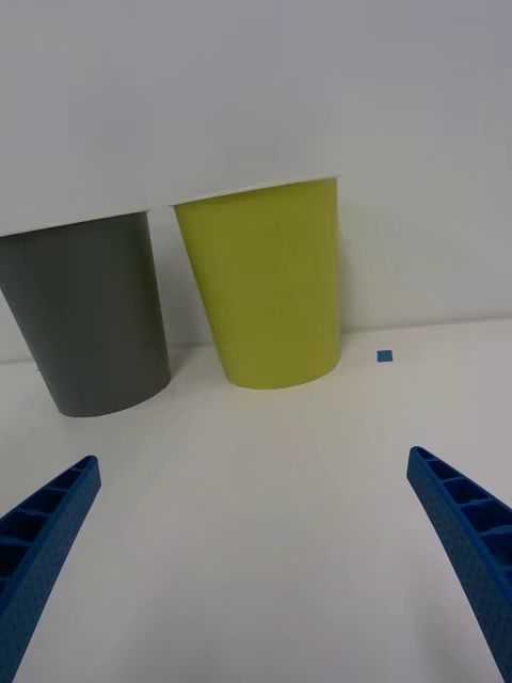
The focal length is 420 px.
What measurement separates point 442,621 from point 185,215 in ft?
1.339

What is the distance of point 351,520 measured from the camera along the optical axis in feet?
0.952

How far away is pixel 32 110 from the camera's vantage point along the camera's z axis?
611 millimetres

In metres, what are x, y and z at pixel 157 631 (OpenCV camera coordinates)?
(-0.055, 0.164, 0.235)

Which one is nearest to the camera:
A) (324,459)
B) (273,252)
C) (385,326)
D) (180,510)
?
(180,510)

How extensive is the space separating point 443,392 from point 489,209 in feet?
0.941

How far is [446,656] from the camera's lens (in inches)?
7.82

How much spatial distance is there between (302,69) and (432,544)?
0.548 metres

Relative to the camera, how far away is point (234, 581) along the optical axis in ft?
0.850

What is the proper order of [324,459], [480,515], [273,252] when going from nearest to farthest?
[480,515]
[324,459]
[273,252]

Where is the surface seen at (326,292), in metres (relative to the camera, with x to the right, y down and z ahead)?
(0.085, -0.058, 0.490)

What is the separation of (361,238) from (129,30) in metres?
0.417

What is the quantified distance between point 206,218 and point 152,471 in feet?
0.840

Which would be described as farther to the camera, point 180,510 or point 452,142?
point 452,142

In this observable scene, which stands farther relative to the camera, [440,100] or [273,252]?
[440,100]

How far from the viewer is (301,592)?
0.799 feet

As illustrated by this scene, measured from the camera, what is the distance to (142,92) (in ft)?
1.885

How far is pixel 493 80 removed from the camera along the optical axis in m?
0.499

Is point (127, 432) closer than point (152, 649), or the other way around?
point (152, 649)

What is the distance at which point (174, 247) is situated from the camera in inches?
25.99

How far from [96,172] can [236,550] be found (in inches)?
22.77

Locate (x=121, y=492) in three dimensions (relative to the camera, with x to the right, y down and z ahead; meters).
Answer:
(-0.116, 0.131, 0.363)

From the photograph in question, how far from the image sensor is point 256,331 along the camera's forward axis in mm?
483
